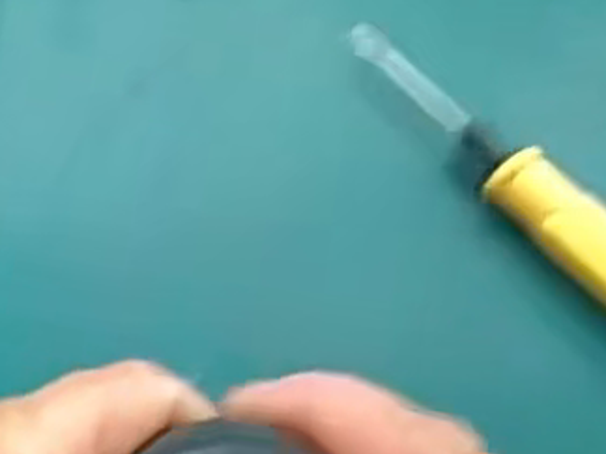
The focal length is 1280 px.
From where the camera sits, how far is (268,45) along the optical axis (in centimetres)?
37.6

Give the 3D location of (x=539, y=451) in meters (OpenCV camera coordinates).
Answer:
(0.055, 0.054, 0.331)

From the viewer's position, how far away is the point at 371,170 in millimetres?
359

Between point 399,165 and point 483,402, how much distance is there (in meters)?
0.067

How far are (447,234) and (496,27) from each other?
0.083m

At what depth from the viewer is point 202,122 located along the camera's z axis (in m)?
0.360

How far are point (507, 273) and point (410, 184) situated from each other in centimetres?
3.4

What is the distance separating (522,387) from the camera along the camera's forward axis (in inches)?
13.40

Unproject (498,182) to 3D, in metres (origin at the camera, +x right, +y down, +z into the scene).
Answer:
(0.050, -0.012, 0.355)

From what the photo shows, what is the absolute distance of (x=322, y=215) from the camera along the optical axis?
0.354 m

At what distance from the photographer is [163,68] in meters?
0.366

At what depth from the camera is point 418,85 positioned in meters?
0.367

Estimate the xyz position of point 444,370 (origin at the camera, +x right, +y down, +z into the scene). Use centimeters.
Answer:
(3.4, 3.6, 34.0)

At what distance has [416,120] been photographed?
0.364 metres

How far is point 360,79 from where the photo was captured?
372mm
